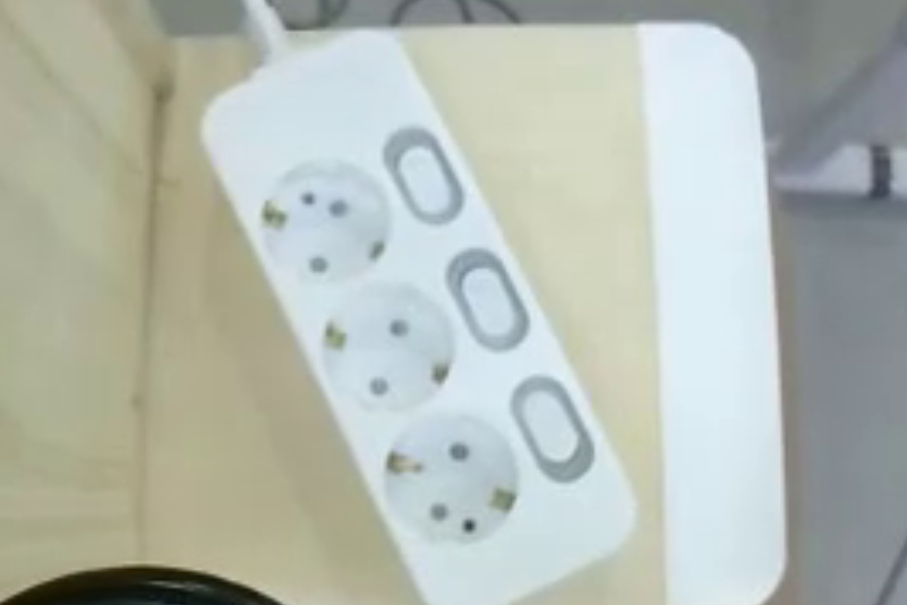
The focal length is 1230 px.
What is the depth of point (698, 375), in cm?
37.9
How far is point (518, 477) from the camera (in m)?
0.34
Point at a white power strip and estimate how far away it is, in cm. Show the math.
Pixel: (416, 365)
Endpoints: (282, 54), (547, 583)
Span in the image = sqrt((547 - 282)^2 + (583 - 54)^2) = 592 px
Real span: about 17.4 cm
Depth = focal length * real span / span in the image = 1230 * 17.4 / 592 = 36.2 cm
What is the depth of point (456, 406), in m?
0.35
